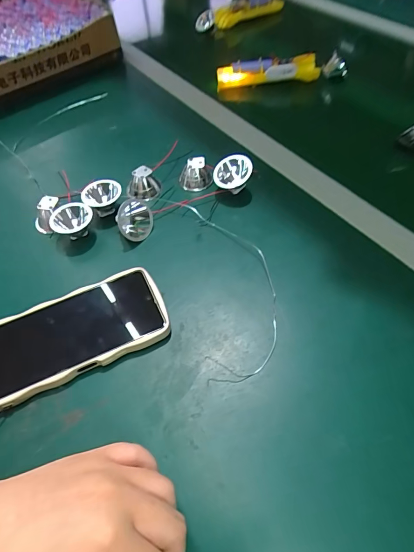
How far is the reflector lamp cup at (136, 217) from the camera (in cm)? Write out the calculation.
Opposite edges: (134, 198), (134, 242)
Physical span ~ 4.9 cm
Apparent span = 242 - 198 = 44 px
Focal length ~ 360 px
Depth = focal length * physical span / apparent span = 360 * 4.9 / 44 = 40.1 cm
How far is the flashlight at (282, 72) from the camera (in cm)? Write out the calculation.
Opposite edges: (216, 78), (345, 63)
Physical span ~ 20.9 cm
Apparent span = sqrt((345 - 216)**2 + (78 - 63)**2) = 130 px
Depth = focal length * physical span / apparent span = 360 * 20.9 / 130 = 57.9 cm
